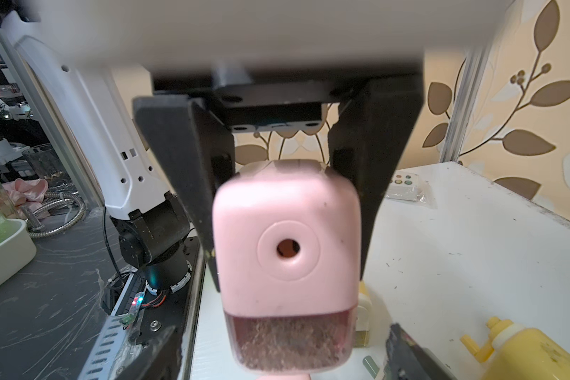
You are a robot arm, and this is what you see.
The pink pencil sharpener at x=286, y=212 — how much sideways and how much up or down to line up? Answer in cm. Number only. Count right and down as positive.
0.0, -5.1
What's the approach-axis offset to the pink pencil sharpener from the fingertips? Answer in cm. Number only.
0.7
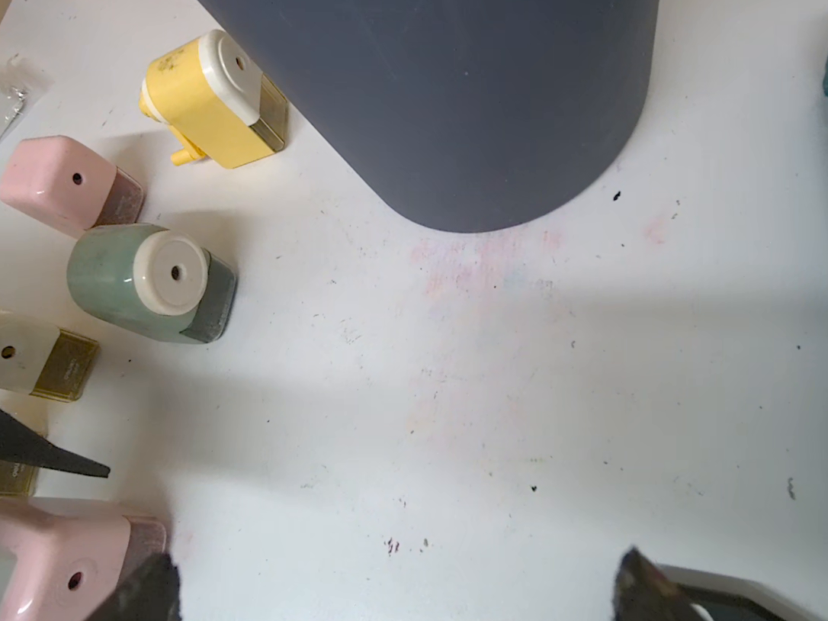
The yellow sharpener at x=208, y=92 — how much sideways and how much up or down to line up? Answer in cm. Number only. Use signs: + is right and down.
-12.9, -5.0
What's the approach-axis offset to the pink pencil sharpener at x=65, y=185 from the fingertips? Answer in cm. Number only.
32.0
